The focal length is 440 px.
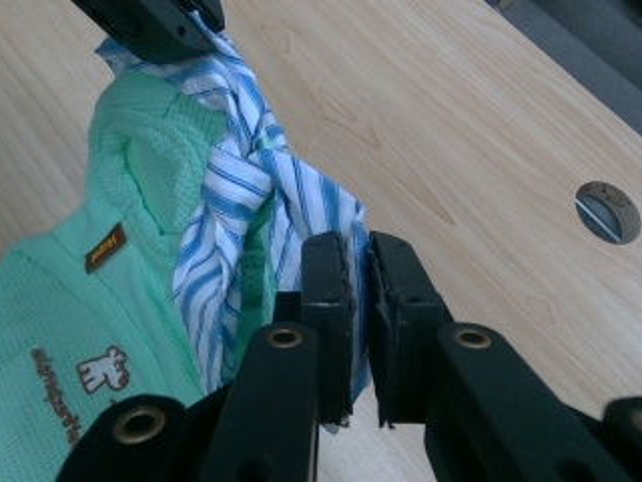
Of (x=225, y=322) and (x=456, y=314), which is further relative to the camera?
(x=456, y=314)

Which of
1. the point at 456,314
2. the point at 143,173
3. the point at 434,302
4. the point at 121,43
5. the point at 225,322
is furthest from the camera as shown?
the point at 456,314

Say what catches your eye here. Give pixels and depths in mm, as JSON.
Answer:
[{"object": "knot", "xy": [237, 185], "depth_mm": 98}]

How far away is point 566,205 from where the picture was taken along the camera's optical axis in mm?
299

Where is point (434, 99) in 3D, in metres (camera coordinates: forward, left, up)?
(0.319, -0.083, 0.104)

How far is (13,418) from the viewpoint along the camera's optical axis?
7.35 inches

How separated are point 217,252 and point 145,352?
0.129 metres

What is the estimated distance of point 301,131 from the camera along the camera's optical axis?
0.948 feet

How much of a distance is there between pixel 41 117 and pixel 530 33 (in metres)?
1.321

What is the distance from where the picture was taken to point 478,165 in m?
0.302

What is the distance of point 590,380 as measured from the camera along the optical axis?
0.824ft

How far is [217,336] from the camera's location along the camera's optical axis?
0.097 m

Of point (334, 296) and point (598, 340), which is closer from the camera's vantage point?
point (334, 296)

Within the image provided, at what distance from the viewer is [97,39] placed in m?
0.293

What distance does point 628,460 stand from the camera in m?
0.052

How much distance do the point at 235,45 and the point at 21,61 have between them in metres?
0.139

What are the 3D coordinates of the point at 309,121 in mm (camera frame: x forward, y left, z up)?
(293, 7, 80)
